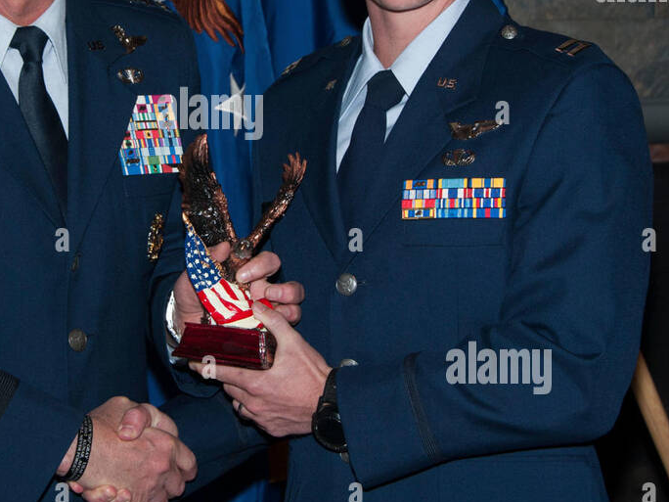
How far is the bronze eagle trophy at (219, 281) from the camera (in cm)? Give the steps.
Edges: (207, 139), (171, 355)
Physical size ≈ 32.3 cm
Size in pixels = √((207 - 171)² + (355 - 139)²) = 219 px
Focal length ≈ 1190 px
Distance = focal length · physical size / size in pixels = 1190 · 32.3 / 219 = 175.5 cm
